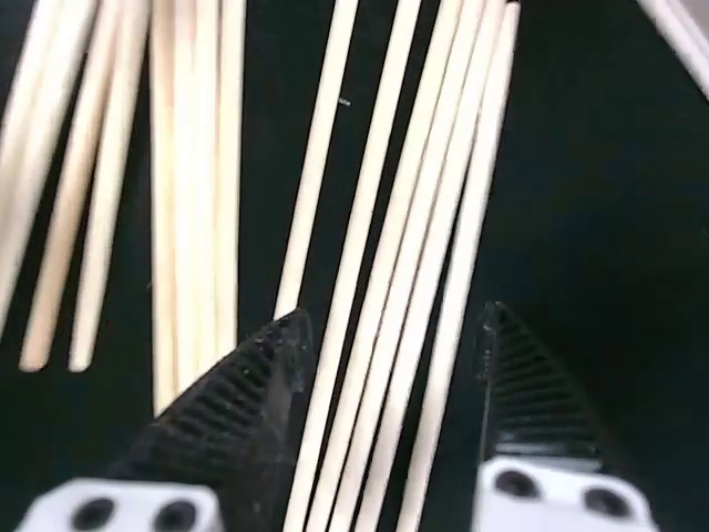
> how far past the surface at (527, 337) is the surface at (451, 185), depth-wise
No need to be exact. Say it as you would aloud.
three centimetres
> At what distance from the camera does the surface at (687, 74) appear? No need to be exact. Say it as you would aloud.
fourteen centimetres
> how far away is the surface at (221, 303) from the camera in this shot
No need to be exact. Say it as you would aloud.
fifteen centimetres
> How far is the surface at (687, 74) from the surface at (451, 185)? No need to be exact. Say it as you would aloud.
seven centimetres
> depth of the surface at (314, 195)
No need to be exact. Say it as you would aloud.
fourteen centimetres
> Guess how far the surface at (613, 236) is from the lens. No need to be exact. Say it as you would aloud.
fifteen centimetres
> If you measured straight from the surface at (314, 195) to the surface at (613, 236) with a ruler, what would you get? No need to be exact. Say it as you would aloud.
nine centimetres
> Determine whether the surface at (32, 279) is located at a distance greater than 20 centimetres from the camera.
no
